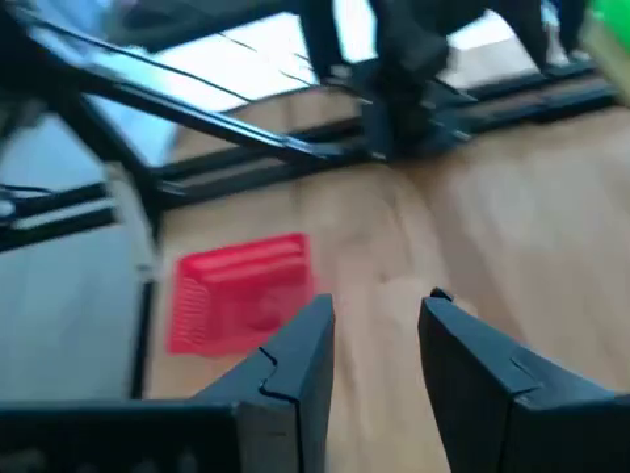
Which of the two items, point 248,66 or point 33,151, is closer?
point 33,151

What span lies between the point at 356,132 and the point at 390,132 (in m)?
0.058

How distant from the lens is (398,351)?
427mm

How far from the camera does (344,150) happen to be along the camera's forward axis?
0.568 m

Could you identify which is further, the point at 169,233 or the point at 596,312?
the point at 169,233

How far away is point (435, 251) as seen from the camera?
0.477 meters

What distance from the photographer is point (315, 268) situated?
1.651ft

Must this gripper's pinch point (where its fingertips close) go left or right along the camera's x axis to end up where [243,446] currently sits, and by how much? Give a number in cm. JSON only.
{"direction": "left", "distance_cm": 2.3}

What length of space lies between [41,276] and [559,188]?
184.6 cm

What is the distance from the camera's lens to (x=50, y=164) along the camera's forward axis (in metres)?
0.639

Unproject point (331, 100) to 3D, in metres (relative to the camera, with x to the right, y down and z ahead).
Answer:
(0.026, -0.210, 0.657)

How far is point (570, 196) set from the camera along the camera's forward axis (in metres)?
0.475

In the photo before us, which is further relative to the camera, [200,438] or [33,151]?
[33,151]

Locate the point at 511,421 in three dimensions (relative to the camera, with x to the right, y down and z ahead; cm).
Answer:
(2.8, 2.6, 5.9)

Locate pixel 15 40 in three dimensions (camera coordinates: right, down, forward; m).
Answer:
(-0.270, -0.177, 0.395)

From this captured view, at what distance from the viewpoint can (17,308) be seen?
1651 millimetres

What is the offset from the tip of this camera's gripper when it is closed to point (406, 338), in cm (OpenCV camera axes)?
(7.7, 8.6, 32.4)

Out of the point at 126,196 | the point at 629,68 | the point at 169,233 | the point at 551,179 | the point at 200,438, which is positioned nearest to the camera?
the point at 200,438

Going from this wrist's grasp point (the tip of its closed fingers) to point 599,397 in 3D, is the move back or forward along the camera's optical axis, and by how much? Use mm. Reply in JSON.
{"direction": "back", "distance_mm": 54}

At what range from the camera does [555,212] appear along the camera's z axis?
18.46 inches

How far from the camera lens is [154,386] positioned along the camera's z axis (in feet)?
1.539

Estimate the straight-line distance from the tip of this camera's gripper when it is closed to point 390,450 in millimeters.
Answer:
327

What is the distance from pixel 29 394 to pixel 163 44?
1.254 metres

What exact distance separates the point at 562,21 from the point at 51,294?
1817mm

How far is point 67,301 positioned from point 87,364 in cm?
29.7

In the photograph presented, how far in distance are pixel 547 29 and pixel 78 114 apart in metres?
0.453

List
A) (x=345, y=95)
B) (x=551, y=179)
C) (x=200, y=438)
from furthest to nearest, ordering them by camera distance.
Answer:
1. (x=345, y=95)
2. (x=551, y=179)
3. (x=200, y=438)
